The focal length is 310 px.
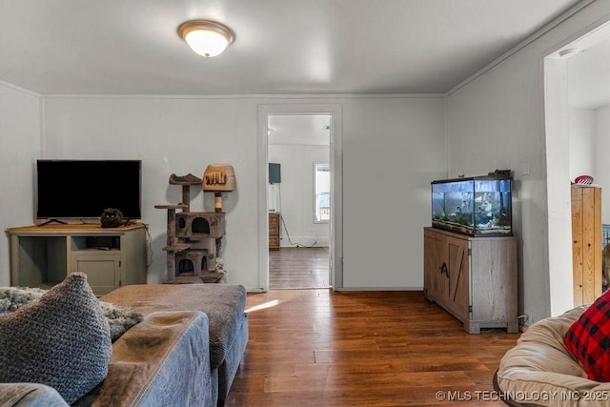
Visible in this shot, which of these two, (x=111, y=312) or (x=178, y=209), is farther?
(x=178, y=209)

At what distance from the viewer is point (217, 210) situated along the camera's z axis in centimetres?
351

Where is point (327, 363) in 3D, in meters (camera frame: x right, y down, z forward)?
(0.15, 1.05, 2.05)

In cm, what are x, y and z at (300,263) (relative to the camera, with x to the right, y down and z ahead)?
(-7, 99, 516)

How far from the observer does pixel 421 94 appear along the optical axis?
367 centimetres

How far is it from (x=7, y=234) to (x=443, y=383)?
13.4ft

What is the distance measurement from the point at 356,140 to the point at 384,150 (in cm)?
35

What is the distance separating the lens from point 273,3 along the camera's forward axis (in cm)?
192

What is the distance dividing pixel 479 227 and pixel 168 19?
274cm

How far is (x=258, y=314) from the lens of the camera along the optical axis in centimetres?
295

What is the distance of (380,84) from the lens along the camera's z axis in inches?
131

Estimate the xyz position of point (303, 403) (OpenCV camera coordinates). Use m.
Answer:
(-0.01, 1.06, 1.67)

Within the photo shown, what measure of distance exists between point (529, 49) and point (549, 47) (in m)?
0.20

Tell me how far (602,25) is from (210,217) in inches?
132

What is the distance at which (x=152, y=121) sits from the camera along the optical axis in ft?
11.8

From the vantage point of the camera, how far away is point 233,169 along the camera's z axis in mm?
3568

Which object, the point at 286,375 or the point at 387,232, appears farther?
the point at 387,232

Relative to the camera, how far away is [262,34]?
228 centimetres

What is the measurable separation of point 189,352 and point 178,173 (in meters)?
2.84

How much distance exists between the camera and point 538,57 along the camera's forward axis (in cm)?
231

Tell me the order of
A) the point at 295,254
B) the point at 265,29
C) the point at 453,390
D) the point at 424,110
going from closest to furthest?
the point at 453,390 → the point at 265,29 → the point at 424,110 → the point at 295,254

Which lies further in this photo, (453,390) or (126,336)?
(453,390)

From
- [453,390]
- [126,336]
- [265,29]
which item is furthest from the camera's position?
[265,29]
